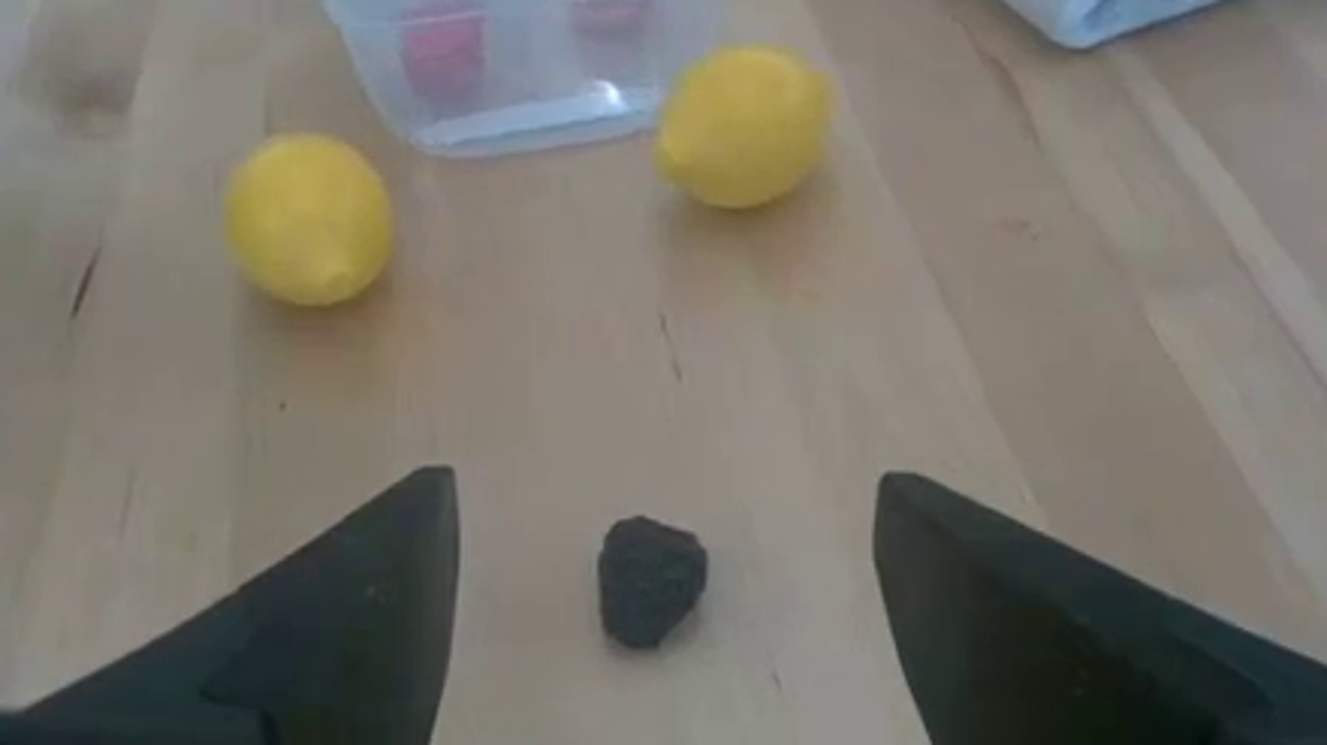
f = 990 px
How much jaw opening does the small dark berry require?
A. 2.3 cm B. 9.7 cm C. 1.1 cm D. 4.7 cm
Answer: A
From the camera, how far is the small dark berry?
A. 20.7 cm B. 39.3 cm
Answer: A
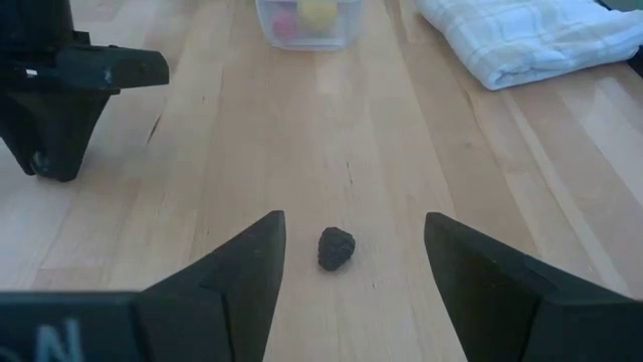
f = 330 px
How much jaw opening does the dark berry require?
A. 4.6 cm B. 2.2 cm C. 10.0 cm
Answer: B
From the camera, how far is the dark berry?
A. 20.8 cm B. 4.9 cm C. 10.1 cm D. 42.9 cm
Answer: A
